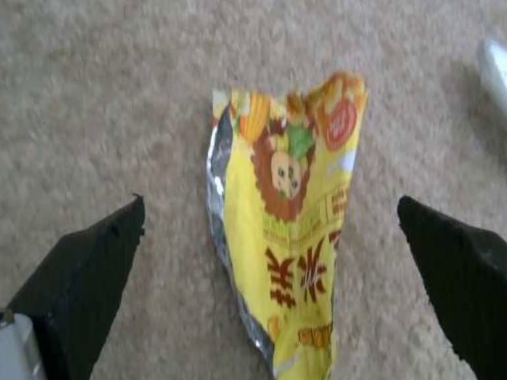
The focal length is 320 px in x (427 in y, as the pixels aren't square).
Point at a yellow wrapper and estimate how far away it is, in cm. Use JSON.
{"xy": [286, 239], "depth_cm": 15.7}
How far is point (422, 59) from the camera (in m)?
0.253
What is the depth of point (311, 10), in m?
0.236
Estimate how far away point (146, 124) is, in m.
0.185
